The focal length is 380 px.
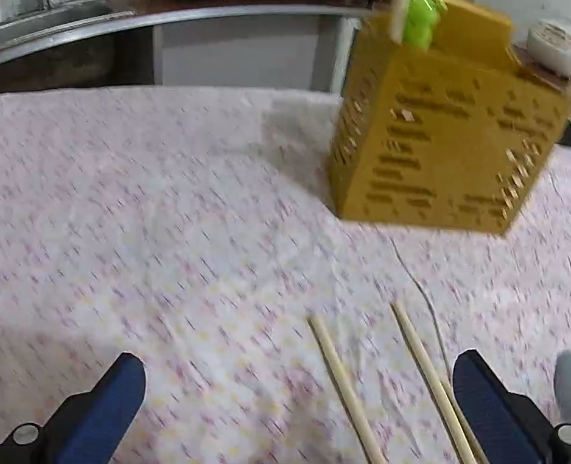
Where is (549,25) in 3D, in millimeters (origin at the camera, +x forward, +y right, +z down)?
(921, 904, -735)

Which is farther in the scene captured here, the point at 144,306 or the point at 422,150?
the point at 422,150

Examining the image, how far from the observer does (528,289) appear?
0.233 metres

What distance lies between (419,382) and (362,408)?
3.6cm

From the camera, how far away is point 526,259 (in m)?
0.258

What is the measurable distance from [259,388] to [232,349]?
2.4cm

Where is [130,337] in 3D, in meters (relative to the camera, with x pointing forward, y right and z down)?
(0.171, -0.078, 0.052)

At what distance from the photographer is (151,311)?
7.25 inches

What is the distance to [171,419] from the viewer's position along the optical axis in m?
0.146

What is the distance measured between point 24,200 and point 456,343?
30.5 centimetres

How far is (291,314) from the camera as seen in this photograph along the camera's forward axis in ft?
0.645

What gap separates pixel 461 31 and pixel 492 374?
25.2cm

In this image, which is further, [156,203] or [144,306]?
[156,203]

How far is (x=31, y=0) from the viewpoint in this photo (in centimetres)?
81.4

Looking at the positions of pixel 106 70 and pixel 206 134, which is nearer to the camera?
pixel 206 134

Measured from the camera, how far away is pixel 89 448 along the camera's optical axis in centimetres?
6.9

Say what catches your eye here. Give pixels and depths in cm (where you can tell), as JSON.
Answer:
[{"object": "sink", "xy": [42, 25]}, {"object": "yellow slotted utensil holder", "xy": [444, 131], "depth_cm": 21.3}]

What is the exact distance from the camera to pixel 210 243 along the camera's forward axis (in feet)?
0.732
